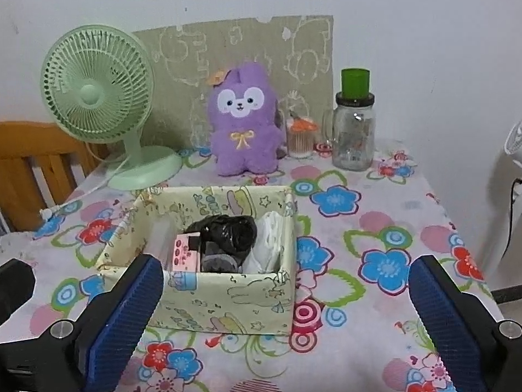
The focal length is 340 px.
how wide the purple plush toy is? Reply in plain English.
About 0.130 m, judging by the image.
Which is closer: the purple plush toy, the pale yellow patterned fabric box? Reply in plain English.
The pale yellow patterned fabric box is closer.
